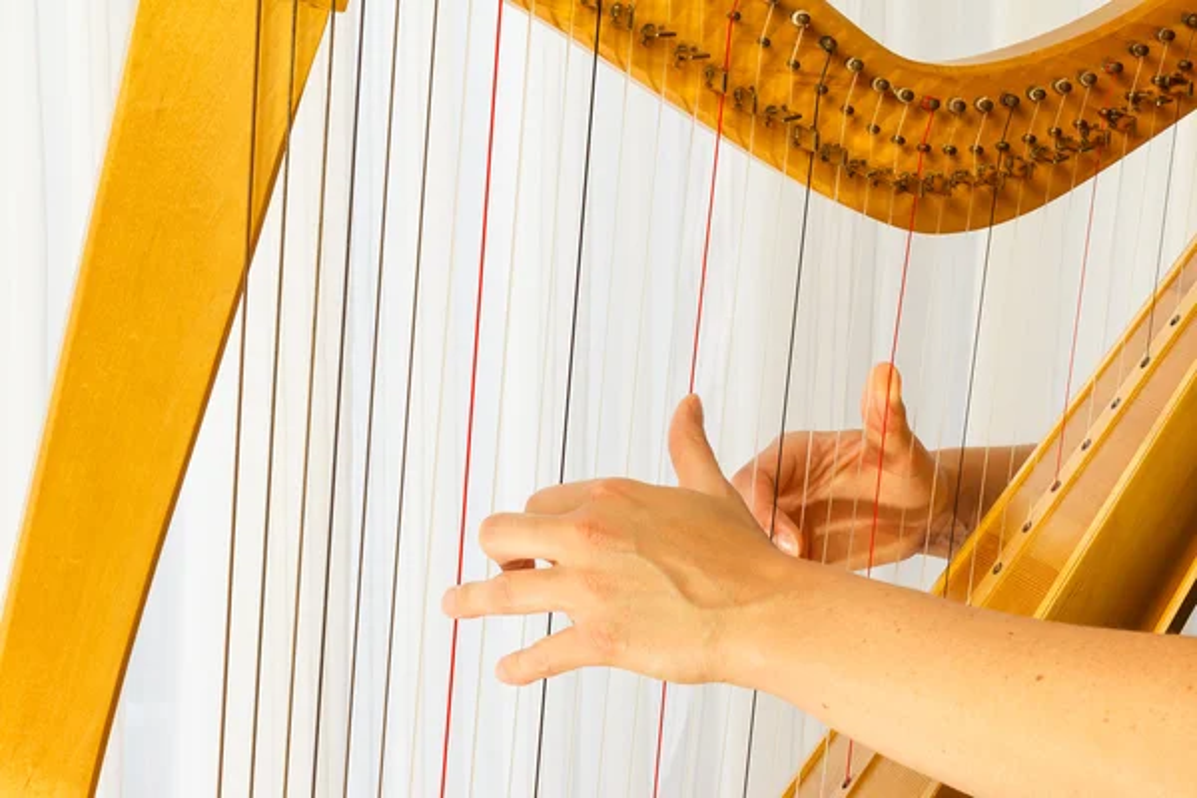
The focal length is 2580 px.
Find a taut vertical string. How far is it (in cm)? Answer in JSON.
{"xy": [888, 374], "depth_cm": 146.5}
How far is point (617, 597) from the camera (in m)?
1.05
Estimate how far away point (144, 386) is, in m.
1.00
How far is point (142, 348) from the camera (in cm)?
99.5
